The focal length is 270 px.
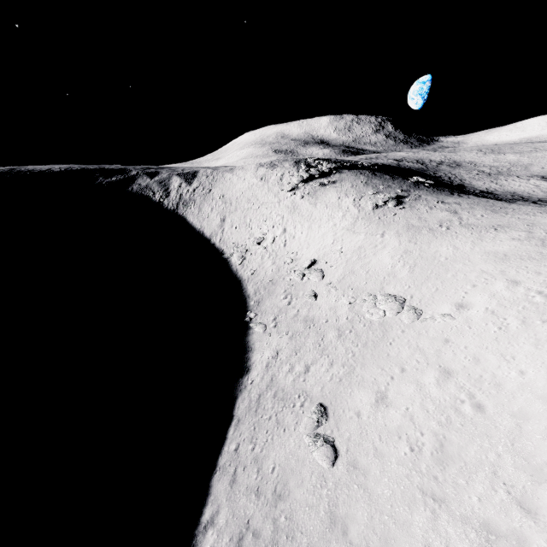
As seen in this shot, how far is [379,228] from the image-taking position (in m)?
29.9

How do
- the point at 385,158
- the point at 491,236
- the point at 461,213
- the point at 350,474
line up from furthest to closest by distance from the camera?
the point at 385,158 > the point at 461,213 > the point at 491,236 > the point at 350,474

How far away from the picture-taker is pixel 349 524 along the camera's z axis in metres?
8.79

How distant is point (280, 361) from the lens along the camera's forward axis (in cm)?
1869

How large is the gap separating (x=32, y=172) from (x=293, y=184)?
4171 centimetres

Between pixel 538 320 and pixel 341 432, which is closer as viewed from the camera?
pixel 341 432

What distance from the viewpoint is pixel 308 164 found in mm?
44875

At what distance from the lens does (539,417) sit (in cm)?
950

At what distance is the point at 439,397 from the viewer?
1207cm

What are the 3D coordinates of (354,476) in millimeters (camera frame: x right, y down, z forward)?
(3022, 7596, 10234)

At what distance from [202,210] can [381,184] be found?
2637cm

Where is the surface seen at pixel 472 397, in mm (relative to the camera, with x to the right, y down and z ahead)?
(8304, 5161, 11430)

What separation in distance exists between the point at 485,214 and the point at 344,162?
23858mm

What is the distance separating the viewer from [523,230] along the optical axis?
2153cm

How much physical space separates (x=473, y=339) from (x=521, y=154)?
74.9m

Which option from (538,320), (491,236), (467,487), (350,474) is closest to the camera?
(467,487)

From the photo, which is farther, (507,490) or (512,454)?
(512,454)

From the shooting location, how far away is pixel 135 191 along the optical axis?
44.7m

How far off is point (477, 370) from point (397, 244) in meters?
16.2

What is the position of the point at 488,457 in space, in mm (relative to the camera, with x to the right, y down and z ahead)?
(7209, 6177, 9172)

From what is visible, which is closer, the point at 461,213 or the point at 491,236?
the point at 491,236

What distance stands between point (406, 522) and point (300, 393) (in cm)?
757

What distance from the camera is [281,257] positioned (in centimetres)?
3222
